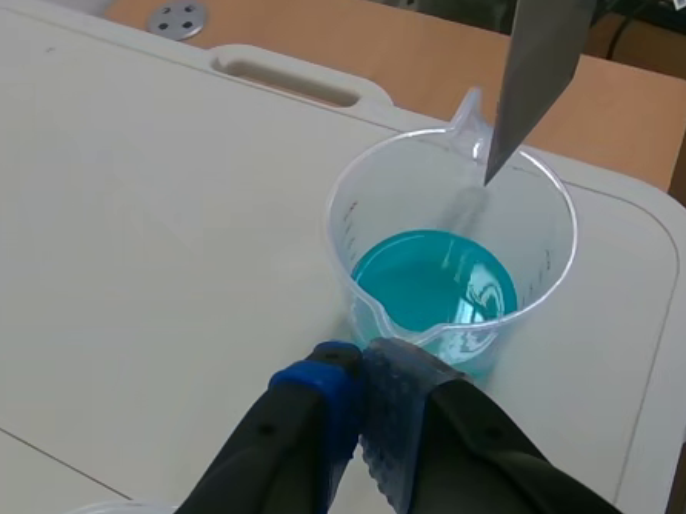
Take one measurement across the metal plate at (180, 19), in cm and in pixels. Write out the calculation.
Physical size ≈ 7.4 cm
Edge pixels: (148, 20), (205, 20)
Size in pixels = 205 - 148 = 57 px
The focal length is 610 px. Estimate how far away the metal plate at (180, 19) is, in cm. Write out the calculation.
Depth = focal length × physical size / size in pixels = 610 × 7.4 / 57 = 79.2 cm
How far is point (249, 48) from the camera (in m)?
0.43
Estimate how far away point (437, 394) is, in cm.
10.2
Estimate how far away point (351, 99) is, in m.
0.40
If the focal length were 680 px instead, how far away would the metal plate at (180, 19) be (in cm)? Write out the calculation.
Depth = focal length × physical size / size in pixels = 680 × 7.4 / 57 = 88.3 cm
